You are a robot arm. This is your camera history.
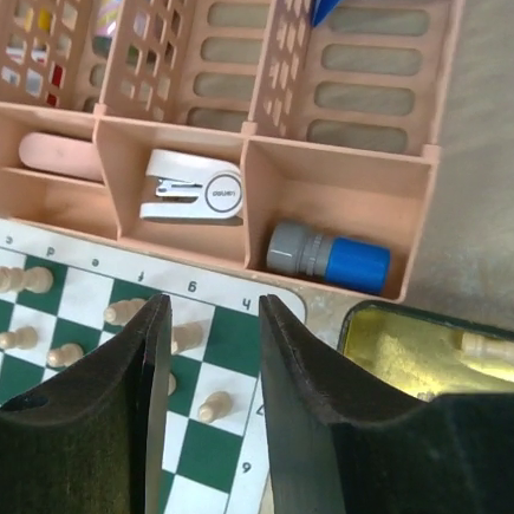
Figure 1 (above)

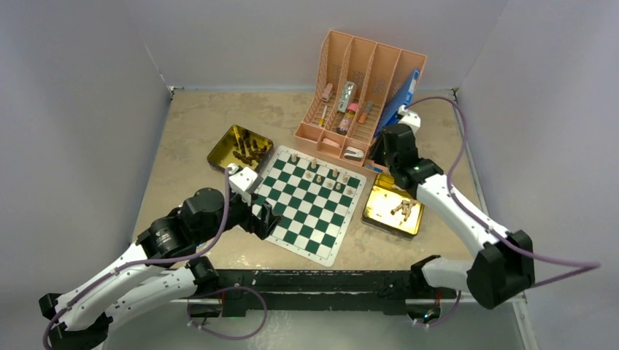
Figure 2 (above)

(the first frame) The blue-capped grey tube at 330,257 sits 143 mm from the gripper's fingertips.
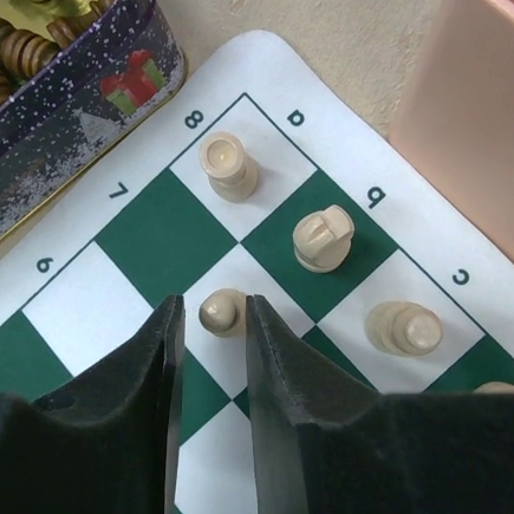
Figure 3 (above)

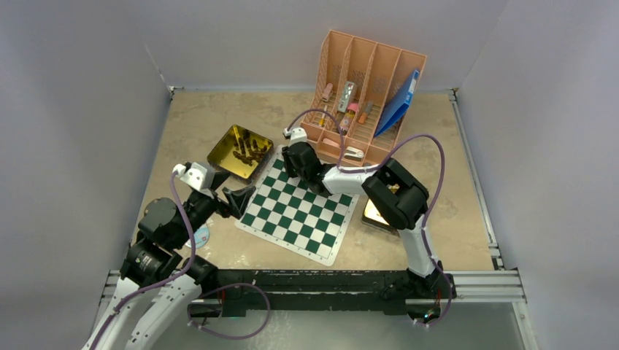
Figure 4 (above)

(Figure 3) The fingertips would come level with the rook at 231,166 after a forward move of 31 mm.
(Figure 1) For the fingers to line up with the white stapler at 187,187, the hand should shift 16 mm left.
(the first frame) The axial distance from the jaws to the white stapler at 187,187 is 125 mm.
